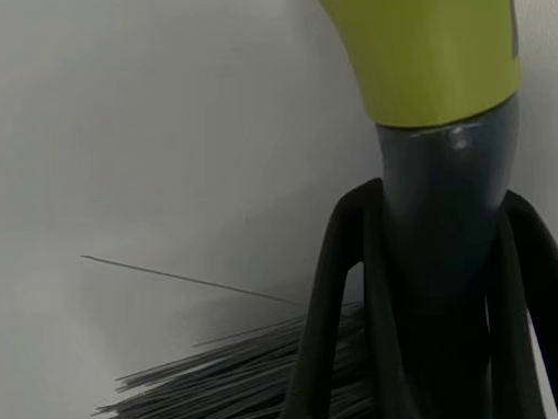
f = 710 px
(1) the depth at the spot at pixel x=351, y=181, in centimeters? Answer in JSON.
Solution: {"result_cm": 13.4}
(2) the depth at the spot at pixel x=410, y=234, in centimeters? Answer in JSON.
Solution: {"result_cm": 9.6}
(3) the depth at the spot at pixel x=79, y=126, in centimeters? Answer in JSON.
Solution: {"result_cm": 14.8}
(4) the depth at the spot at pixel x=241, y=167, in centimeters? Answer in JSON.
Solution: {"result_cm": 14.1}
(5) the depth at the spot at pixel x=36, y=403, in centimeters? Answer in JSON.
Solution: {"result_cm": 19.5}
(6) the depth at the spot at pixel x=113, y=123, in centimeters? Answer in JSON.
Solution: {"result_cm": 14.5}
